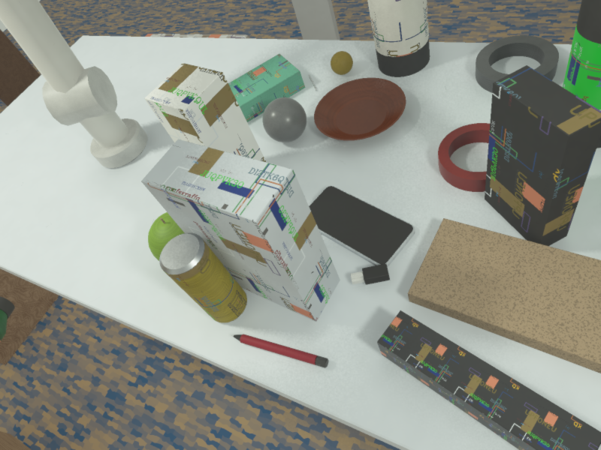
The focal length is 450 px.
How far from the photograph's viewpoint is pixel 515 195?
19.41 inches

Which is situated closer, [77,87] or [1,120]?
[77,87]

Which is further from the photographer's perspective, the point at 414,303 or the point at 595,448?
the point at 414,303

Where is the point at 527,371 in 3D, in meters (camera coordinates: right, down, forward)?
(0.224, 0.145, 0.441)

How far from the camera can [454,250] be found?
1.688 feet

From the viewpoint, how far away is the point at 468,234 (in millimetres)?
522

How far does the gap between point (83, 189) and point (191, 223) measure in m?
0.448

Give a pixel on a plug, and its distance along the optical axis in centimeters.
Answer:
(371, 274), 53.5 centimeters

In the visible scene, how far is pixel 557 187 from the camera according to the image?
421 mm

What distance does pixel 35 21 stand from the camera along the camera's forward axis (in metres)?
0.650

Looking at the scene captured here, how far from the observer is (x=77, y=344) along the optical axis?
179.1 cm

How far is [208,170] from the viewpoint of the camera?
0.429m

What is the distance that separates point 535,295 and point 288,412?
1116 millimetres

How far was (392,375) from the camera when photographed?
1.556 ft

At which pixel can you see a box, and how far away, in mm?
(539, 154), 418 mm

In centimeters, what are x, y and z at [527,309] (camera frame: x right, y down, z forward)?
(23.0, 8.6, 45.4)

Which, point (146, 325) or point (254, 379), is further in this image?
point (146, 325)

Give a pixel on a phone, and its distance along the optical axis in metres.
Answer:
(360,226), 0.588 metres

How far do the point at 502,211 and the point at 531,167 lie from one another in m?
0.109

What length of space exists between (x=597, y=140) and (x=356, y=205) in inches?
11.39
